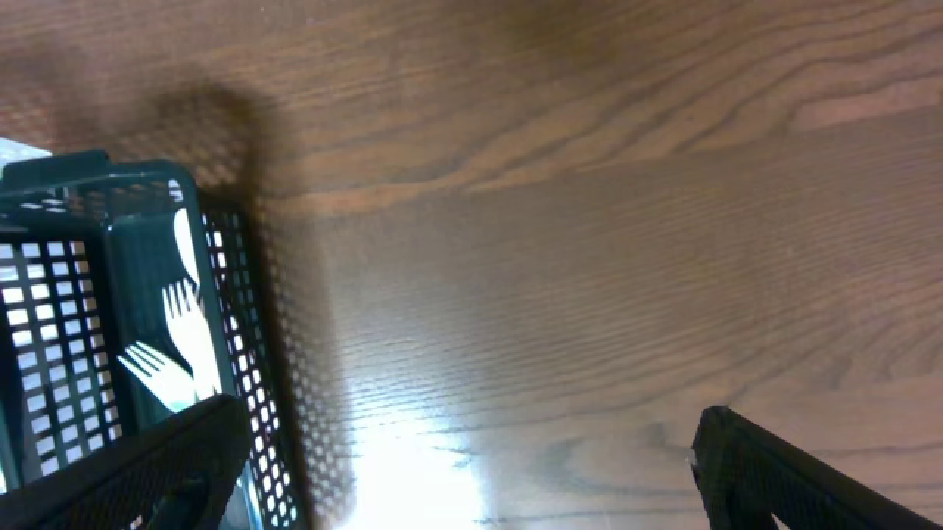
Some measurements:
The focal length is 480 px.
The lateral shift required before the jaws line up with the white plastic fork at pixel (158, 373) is 20.7 cm to the left.
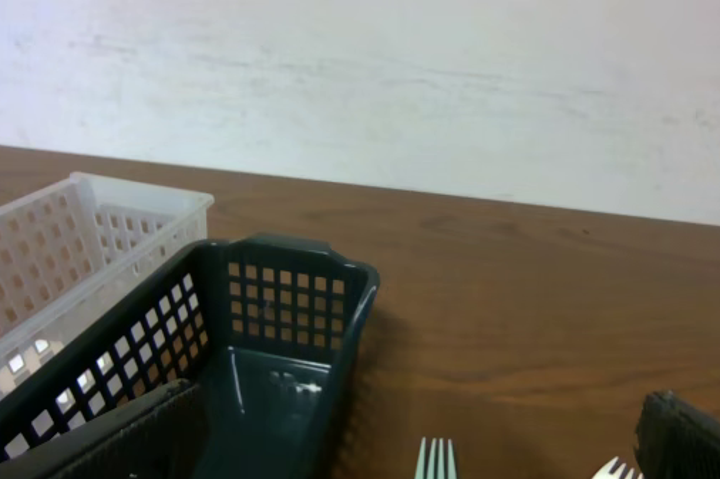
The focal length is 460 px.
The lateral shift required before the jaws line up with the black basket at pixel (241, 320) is 12.8 cm to the left.
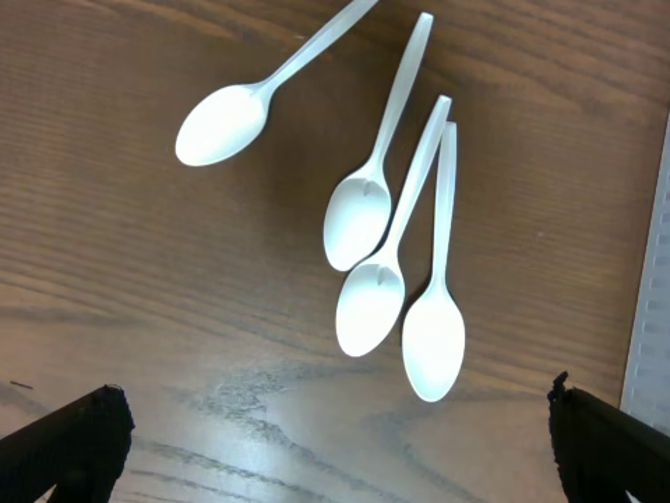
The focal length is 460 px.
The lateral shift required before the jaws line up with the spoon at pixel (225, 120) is 6.4 cm to the left.
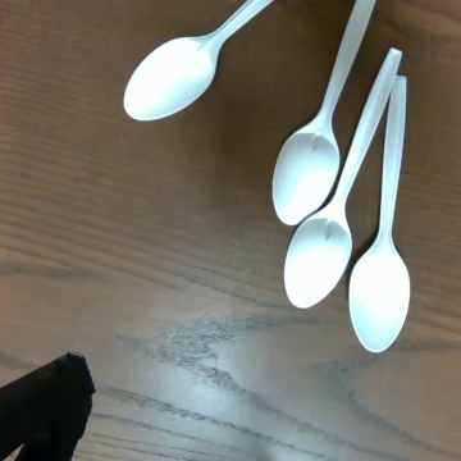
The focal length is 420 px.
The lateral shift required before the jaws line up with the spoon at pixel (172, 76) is 6.2 cm to the left.
